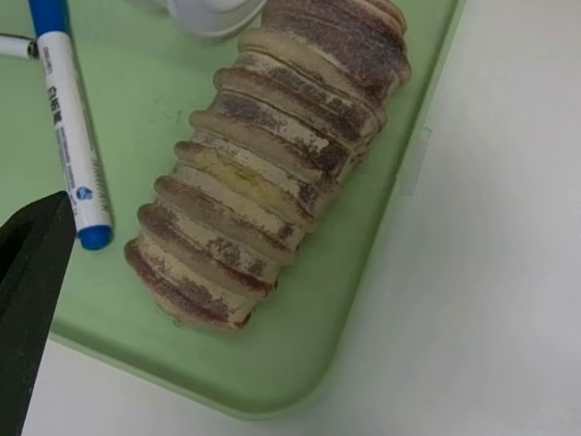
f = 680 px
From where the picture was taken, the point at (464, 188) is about 11.2 inches away.
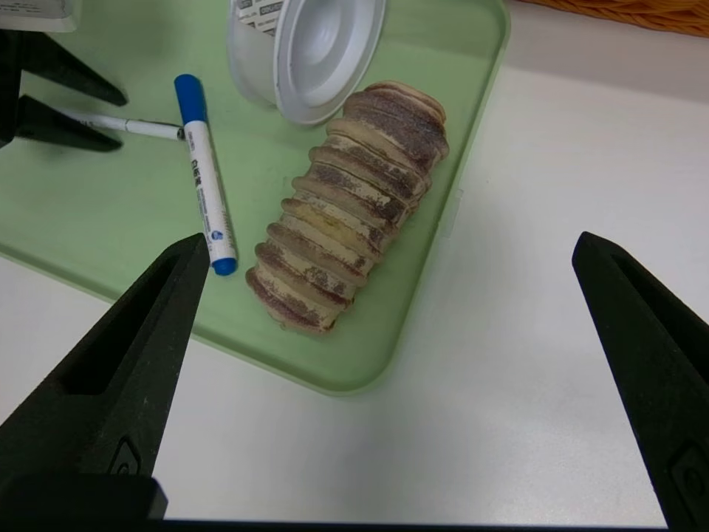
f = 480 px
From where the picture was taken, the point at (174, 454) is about 11.5 inches away.
